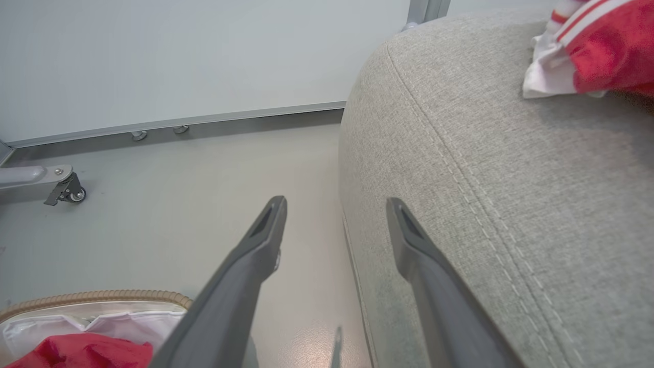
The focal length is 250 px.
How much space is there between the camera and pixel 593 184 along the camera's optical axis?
10.4cm

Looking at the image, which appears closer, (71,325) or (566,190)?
(566,190)

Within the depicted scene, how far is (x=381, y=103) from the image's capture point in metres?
0.21

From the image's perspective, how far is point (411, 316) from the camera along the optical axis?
14.5 cm

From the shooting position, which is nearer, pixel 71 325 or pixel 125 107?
pixel 71 325

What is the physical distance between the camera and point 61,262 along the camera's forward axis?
0.46m

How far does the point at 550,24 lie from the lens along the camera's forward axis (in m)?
0.13

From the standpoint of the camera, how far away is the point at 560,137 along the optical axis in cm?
12.0

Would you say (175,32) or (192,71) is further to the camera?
(192,71)

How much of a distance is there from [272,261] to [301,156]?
1.694 ft

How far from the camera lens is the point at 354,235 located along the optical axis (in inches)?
10.38

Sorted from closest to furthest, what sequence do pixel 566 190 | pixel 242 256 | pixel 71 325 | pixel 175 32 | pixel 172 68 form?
pixel 242 256 < pixel 566 190 < pixel 71 325 < pixel 175 32 < pixel 172 68

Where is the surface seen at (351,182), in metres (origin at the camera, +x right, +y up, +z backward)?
(0.025, 0.001, -0.253)

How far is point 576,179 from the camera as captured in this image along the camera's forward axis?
0.11 meters

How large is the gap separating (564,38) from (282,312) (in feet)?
1.42

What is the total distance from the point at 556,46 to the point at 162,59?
580mm

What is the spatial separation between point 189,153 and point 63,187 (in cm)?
25.5

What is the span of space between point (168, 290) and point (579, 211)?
52.4 cm

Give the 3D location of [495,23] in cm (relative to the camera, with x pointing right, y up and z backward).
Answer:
(13.7, 13.0, -19.6)

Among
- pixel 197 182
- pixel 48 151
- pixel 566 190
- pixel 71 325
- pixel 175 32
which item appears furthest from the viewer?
pixel 48 151

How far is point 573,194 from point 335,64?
1.640 feet

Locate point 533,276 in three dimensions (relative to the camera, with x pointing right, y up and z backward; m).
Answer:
(0.085, -0.038, -0.100)

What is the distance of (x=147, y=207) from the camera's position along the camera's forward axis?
526 mm
